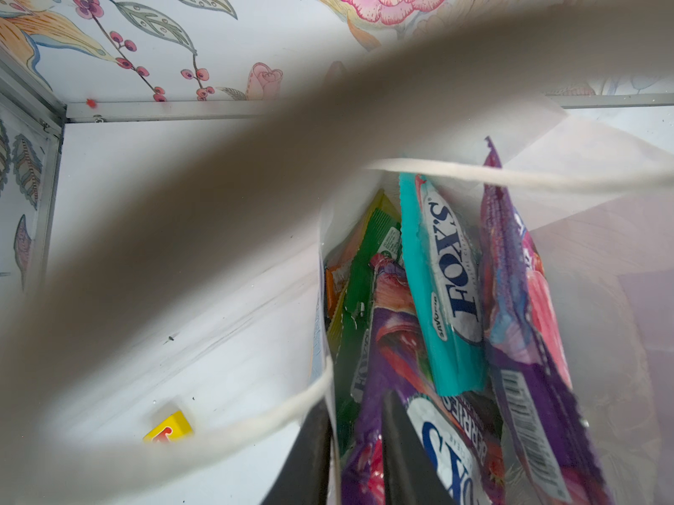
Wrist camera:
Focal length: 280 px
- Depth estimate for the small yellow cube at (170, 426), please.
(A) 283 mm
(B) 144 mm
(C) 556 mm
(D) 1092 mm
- (A)
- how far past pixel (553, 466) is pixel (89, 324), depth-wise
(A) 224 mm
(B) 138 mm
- (A)
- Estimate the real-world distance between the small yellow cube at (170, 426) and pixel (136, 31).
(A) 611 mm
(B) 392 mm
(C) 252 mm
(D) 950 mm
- (B)
